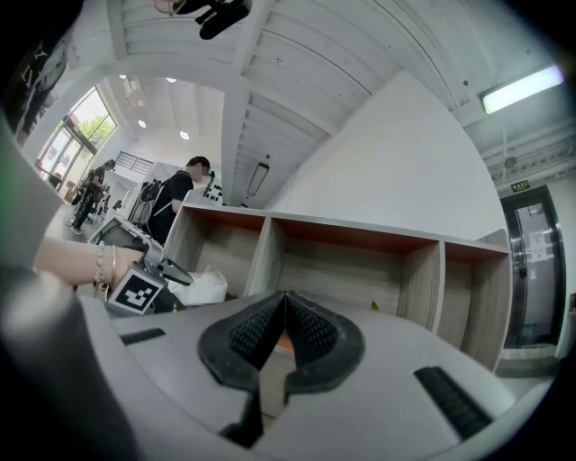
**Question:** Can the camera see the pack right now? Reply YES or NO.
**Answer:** YES.

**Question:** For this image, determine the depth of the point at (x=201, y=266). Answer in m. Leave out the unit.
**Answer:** 0.408

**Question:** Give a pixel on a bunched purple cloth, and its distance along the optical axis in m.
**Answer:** Can't see any bunched purple cloth.

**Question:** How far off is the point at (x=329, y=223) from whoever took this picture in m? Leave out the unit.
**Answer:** 0.216

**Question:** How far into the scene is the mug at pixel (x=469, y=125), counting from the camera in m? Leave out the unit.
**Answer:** Mug not found.

